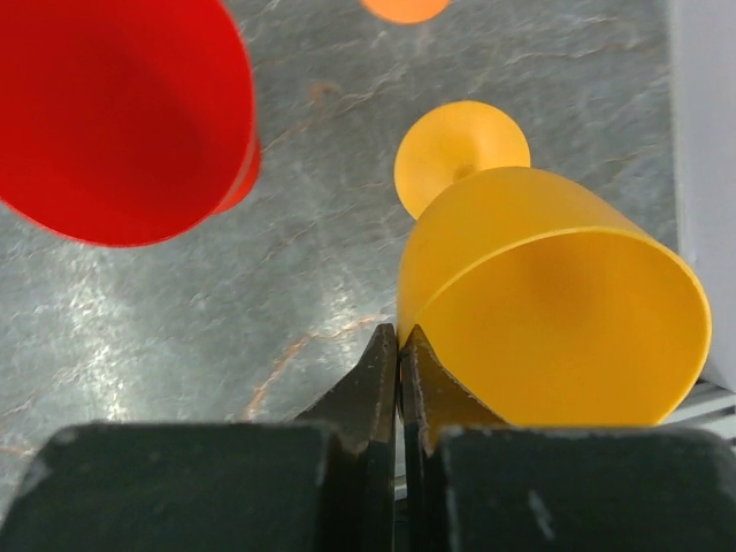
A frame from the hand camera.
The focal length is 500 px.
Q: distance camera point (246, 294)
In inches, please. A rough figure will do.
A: 13 in
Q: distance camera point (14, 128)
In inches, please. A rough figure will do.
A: 6 in
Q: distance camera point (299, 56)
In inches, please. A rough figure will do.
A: 12 in
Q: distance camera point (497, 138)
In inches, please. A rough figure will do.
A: 10 in
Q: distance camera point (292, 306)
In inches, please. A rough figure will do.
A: 13 in
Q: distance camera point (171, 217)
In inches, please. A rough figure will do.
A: 6 in
